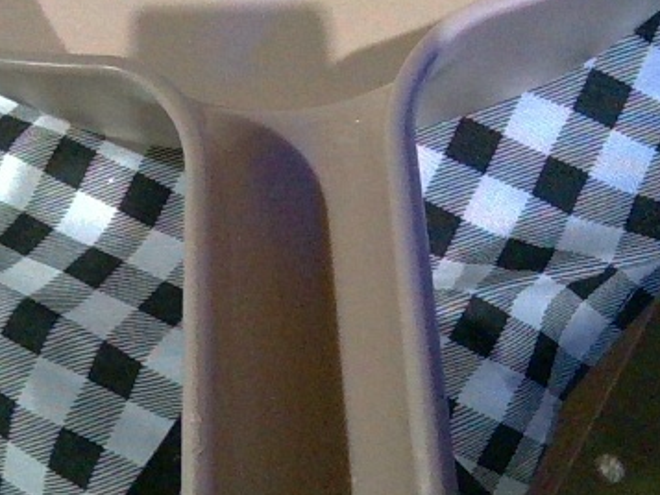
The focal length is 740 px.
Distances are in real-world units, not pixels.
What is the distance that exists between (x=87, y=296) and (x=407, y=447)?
9.8 centimetres

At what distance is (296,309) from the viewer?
0.093m

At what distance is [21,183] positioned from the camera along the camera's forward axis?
0.542ft

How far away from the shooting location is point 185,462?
0.241ft

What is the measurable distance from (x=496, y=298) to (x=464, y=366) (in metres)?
0.016

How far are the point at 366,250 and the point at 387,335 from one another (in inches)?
0.45

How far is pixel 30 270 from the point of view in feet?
0.513

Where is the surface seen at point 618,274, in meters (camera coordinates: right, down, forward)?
(0.060, 0.006, 0.165)

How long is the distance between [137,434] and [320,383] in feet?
0.226

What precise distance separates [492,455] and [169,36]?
0.117 m

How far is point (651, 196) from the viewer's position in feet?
0.548

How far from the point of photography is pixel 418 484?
0.245 ft

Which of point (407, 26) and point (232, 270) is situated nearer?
point (232, 270)

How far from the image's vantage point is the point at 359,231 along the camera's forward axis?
0.093 metres

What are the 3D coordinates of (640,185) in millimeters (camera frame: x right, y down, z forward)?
(65, -13, 167)

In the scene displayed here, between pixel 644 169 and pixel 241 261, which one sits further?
pixel 644 169

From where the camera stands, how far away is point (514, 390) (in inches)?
6.22

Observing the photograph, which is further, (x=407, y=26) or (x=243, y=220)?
(x=407, y=26)

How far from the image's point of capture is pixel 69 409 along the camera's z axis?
14.6 centimetres

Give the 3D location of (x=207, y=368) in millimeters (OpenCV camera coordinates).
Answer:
(-13, 13, 79)

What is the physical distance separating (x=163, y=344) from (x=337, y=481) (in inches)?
2.88
